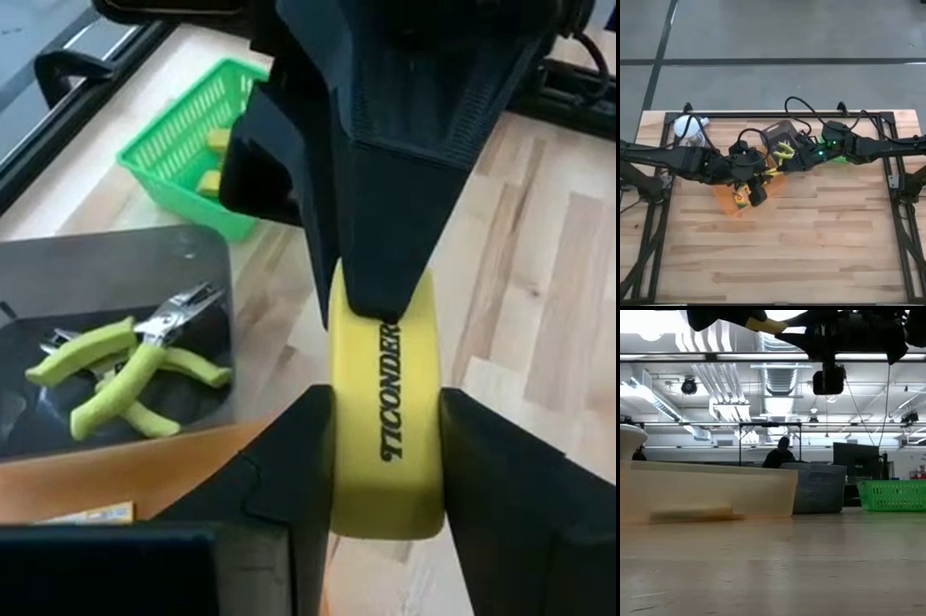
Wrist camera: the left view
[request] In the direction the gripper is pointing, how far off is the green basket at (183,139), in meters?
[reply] 0.397 meters.
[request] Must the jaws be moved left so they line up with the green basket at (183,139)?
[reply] yes
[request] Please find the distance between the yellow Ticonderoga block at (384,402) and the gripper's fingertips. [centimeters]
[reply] About 1.3 centimeters straight-line.
